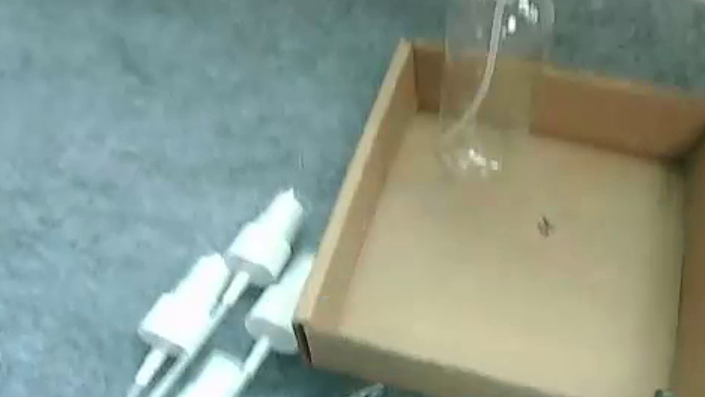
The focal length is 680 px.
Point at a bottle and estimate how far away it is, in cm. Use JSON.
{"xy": [502, 8], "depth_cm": 24.7}
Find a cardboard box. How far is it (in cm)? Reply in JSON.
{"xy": [559, 289], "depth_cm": 29.4}
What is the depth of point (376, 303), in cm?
28.4
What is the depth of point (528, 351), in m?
0.279
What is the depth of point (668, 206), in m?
0.320
